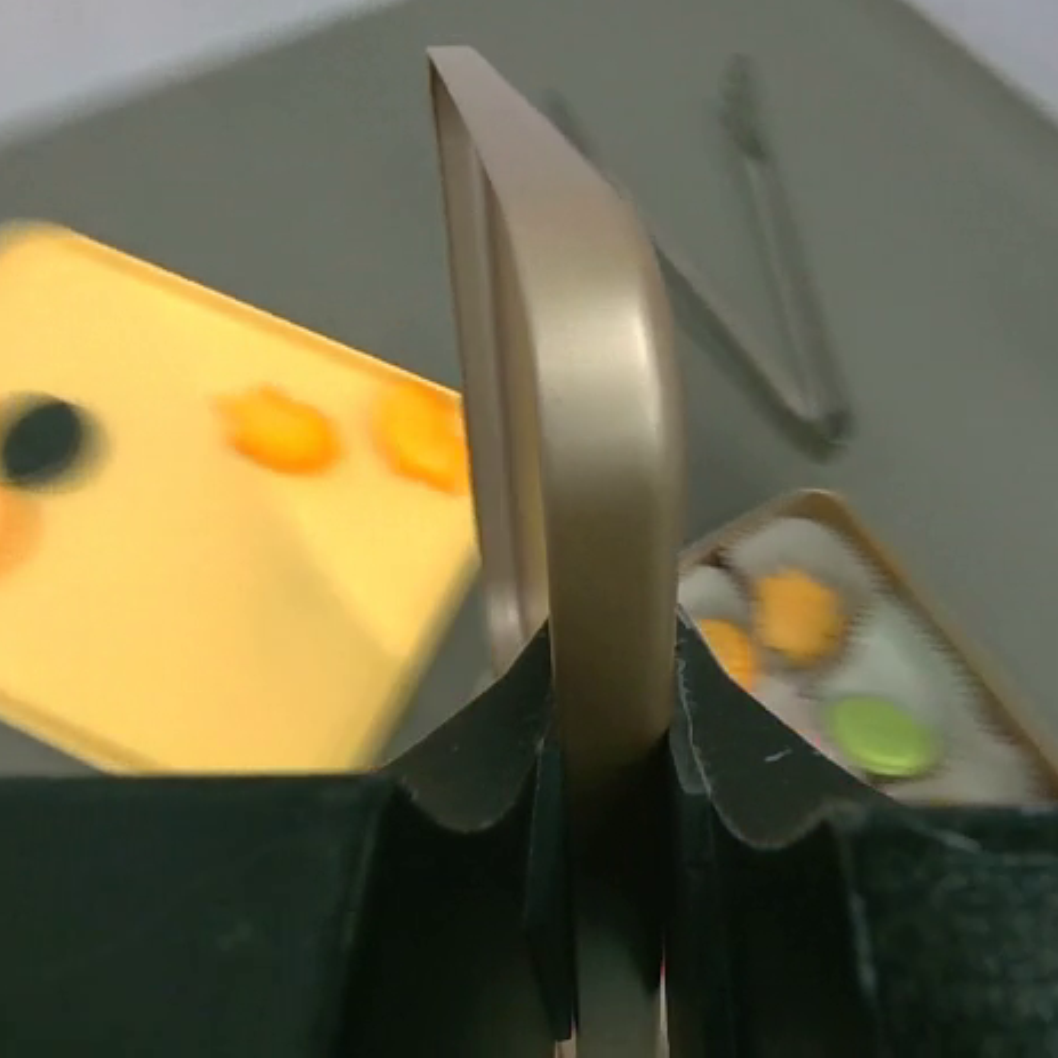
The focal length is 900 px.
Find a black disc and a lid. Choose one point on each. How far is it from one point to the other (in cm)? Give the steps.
Black disc: pixel (39, 442), depth ~ 42.0 cm
Lid: pixel (572, 412), depth ~ 7.0 cm
Gap across the image ~ 27.0 cm
Depth gap = 42.0 - 7.0 = 35.0 cm
Total distance = sqrt(gap across the image**2 + depth gap**2) = sqrt(27.0**2 + 35.0**2) = 44.2 cm
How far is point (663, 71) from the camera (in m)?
0.594
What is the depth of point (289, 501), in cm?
42.6
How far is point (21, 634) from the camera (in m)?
0.386
